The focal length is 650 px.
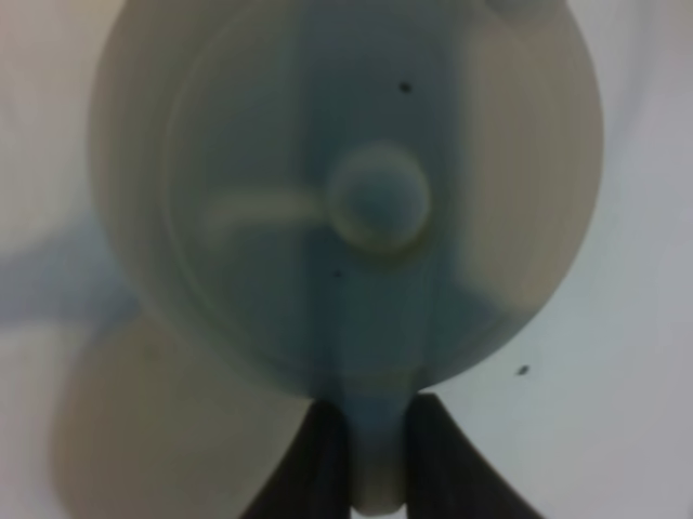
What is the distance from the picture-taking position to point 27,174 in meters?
0.164

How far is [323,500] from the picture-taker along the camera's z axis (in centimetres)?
8.3

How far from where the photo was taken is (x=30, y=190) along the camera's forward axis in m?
0.166

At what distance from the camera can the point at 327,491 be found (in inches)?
3.37

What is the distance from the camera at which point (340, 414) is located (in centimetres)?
10.7

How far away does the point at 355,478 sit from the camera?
0.107 metres

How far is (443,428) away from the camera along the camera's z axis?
10.1cm

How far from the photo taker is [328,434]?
0.100 metres

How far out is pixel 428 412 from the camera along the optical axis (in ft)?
0.351
